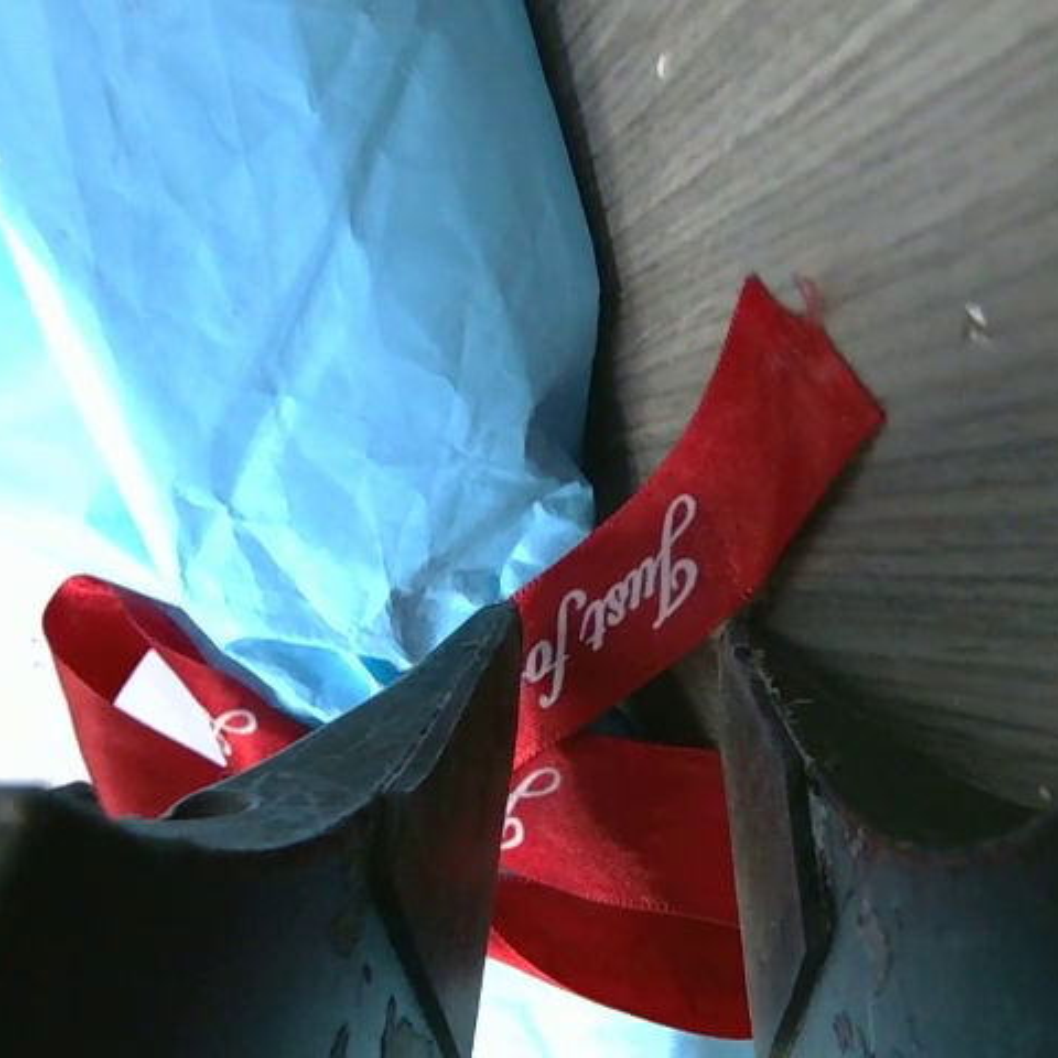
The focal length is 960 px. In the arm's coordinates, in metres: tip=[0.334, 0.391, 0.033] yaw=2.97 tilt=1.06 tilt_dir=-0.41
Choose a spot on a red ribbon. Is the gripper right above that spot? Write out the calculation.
Red ribbon: pixel (613, 902)
Where the gripper would land: (616, 639)
Offset right in the picture: about 0.023 m
Offset up in the picture: about -0.028 m
Picture right, in the arm's axes = (cos(yaw), sin(yaw)) = (cos(2.97), sin(2.97)) = (-0.985, 0.171)
Picture up, in the arm's axes = (-sin(yaw), cos(yaw)) = (-0.171, -0.985)
Move = offset right * picture right + offset up * picture up = 0.023 * (-0.985, 0.171) + (-0.028) * (-0.171, -0.985) = (-0.018, 0.032) m
Goal = tip + move = (0.334, 0.391) + (-0.018, 0.032) = (0.316, 0.423) m
Length of the move = sqrt((-0.018)^2 + 0.032^2) = 0.037 m
Lined up (within 0.02 m)? 0.037 >= 0.02, so no
